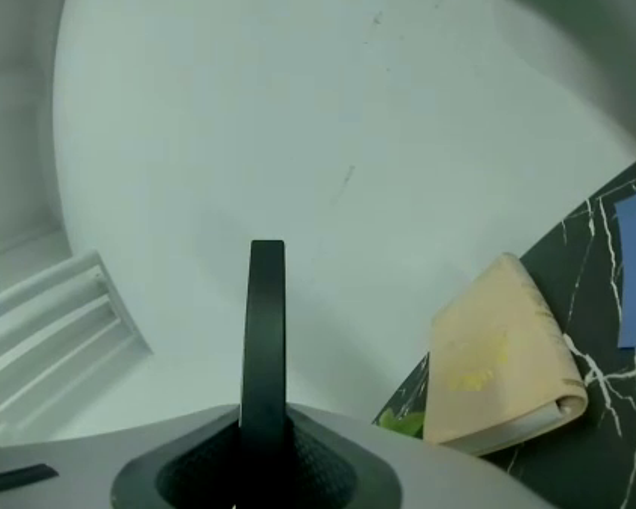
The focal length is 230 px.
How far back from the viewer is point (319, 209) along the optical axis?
1.478 feet

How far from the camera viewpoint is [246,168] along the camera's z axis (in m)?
0.462

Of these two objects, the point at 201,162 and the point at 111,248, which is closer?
the point at 201,162

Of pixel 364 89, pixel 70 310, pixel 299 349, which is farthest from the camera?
pixel 70 310

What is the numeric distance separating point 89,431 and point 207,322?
94.6 centimetres

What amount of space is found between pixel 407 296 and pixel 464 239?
0.151 m

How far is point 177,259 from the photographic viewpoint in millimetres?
639

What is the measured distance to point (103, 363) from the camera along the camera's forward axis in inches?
33.28

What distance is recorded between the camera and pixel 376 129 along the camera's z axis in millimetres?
369

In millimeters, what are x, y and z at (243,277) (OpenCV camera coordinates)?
(-194, 58, 576)

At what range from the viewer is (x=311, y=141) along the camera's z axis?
0.406 meters

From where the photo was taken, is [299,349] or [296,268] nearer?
[296,268]

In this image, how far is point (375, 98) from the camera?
1.151 ft

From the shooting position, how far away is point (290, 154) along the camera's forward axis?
426 mm

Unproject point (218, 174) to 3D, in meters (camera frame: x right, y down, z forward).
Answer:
(-0.223, -0.192, 0.488)

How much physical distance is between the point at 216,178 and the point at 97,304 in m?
1.259

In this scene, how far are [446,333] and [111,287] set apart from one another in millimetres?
1457

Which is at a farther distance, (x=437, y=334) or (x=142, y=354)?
(x=142, y=354)

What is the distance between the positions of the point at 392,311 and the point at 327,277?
15.6 cm

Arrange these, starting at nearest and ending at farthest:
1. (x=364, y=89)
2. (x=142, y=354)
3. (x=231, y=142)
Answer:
(x=364, y=89) < (x=231, y=142) < (x=142, y=354)

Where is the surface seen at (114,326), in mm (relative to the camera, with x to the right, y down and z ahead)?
(-1278, 437, 1034)

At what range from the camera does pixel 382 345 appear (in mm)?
509

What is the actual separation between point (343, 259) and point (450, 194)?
0.227 meters
